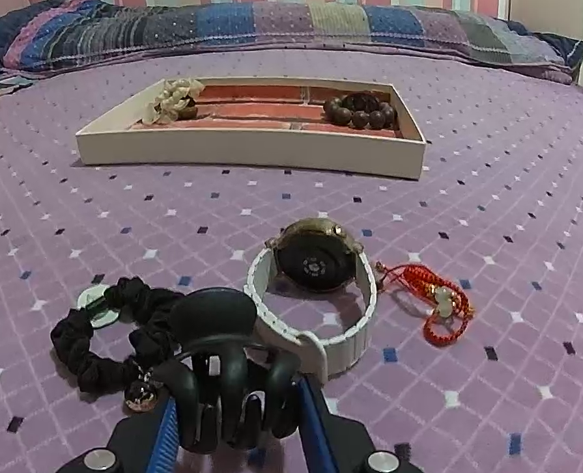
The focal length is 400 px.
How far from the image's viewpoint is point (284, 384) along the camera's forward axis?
0.112 m

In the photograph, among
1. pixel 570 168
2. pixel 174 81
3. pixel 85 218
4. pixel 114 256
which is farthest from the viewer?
pixel 174 81

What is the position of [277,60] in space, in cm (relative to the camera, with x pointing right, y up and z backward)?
(-2.2, 40.7, -87.0)

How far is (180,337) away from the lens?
0.130m

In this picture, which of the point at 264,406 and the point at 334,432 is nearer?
the point at 334,432

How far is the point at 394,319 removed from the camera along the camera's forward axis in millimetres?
194

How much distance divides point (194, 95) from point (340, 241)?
0.369 metres

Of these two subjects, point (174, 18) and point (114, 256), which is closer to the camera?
point (114, 256)

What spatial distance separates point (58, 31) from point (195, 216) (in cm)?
129.2

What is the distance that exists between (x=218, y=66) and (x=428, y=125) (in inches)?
21.10

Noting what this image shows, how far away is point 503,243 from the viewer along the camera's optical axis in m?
0.259

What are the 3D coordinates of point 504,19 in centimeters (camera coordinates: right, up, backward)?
(105.1, 106.6, -153.6)

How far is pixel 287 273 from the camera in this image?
0.212 meters

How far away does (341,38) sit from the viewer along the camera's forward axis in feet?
3.468

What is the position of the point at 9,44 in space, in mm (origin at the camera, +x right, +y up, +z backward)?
(-957, 734, -1057)

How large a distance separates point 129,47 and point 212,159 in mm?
935

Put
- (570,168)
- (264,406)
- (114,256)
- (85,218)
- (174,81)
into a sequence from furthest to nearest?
(174,81) → (570,168) → (85,218) → (114,256) → (264,406)

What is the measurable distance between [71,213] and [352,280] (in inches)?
8.70

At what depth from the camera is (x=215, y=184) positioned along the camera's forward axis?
12.63 inches

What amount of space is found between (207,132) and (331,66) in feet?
1.848

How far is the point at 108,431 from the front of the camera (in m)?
0.134

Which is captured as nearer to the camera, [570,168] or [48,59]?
[570,168]

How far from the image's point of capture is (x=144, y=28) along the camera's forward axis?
1048 mm
